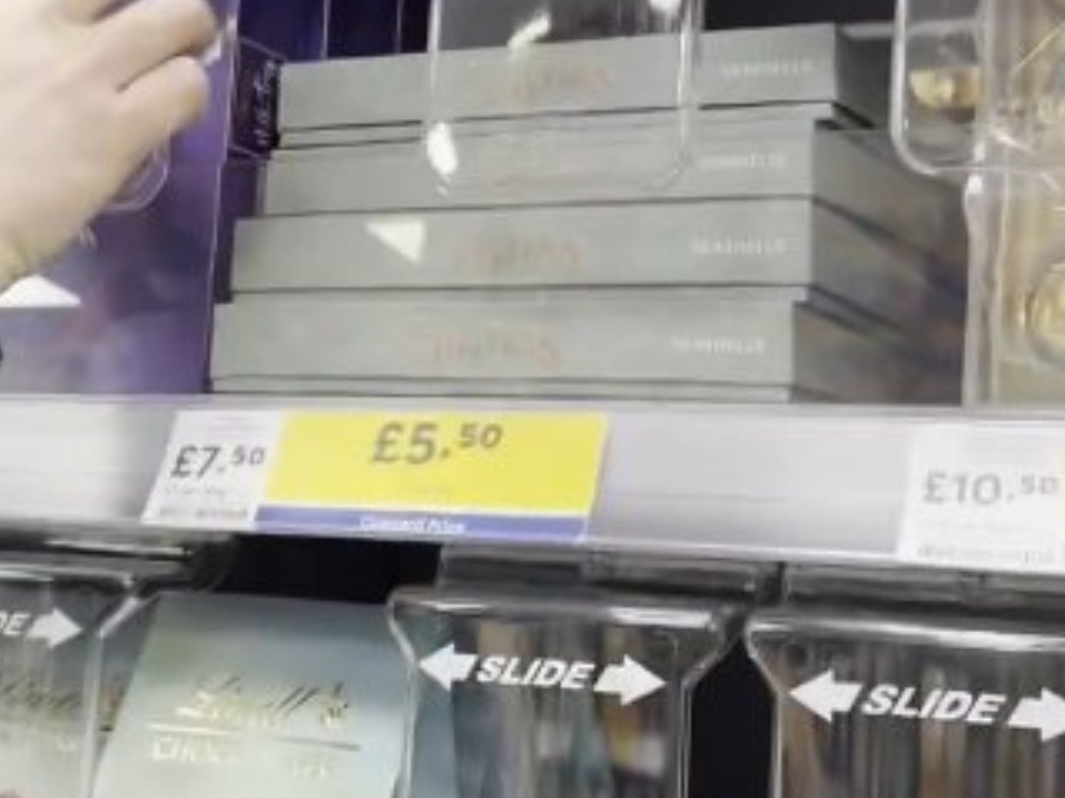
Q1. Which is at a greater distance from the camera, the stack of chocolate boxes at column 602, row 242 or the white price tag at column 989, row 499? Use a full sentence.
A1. Of the stack of chocolate boxes at column 602, row 242 and the white price tag at column 989, row 499, the more distant from the viewpoint is the stack of chocolate boxes.

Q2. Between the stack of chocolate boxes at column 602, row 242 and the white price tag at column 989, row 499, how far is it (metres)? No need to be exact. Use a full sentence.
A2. The actual distance between the white price tag at column 989, row 499 and the stack of chocolate boxes at column 602, row 242 is close to 0.19 m.

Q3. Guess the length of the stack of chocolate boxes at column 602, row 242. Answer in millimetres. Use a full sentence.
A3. From one end to the other, the stack of chocolate boxes at column 602, row 242 is roughly 233 mm.

